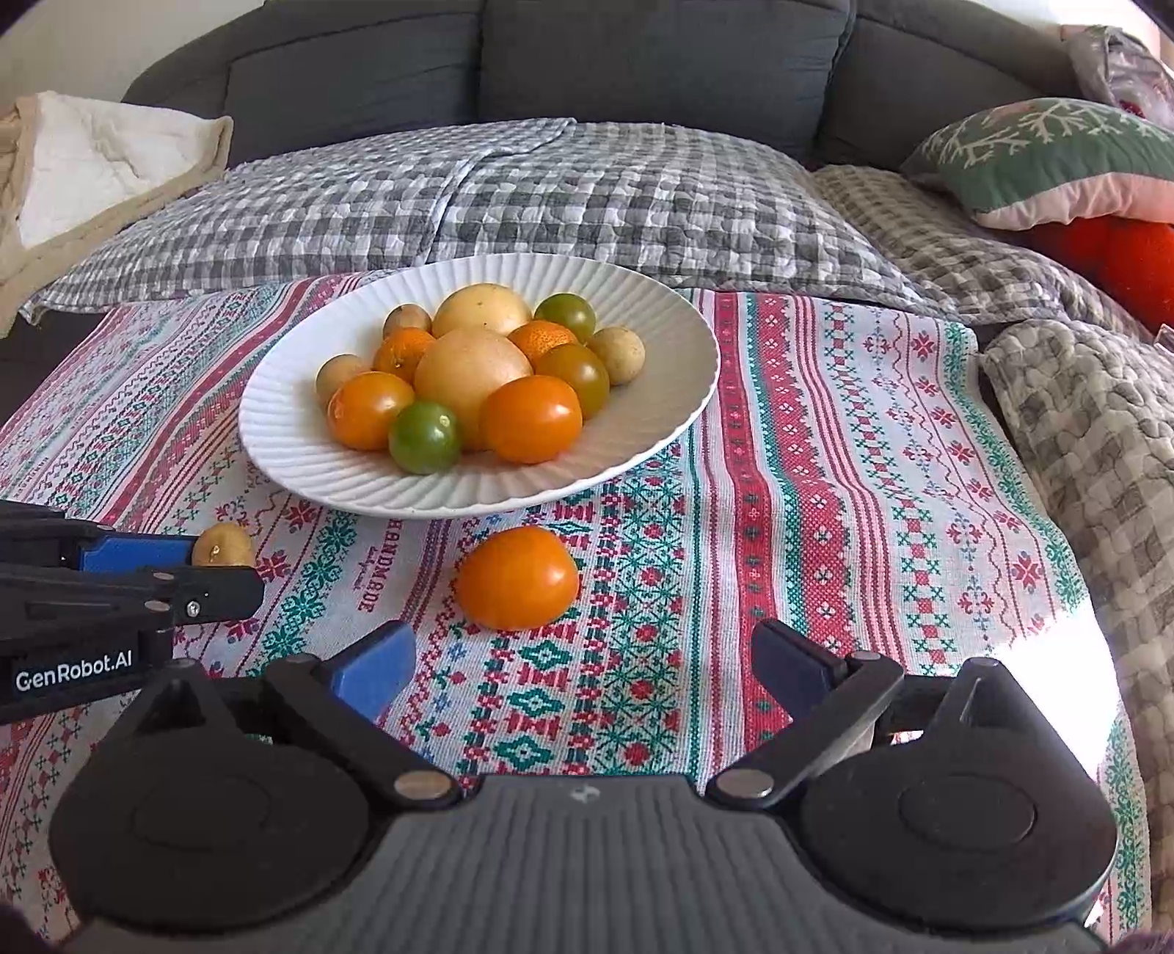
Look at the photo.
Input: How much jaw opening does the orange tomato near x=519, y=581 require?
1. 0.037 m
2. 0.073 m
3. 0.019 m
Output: 1
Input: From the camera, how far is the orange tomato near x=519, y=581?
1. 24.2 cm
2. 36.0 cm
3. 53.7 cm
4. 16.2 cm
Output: 4
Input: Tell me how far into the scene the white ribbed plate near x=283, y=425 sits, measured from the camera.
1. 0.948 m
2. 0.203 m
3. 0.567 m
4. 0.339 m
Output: 2
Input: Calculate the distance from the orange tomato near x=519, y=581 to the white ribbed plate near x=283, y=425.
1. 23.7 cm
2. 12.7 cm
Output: 2
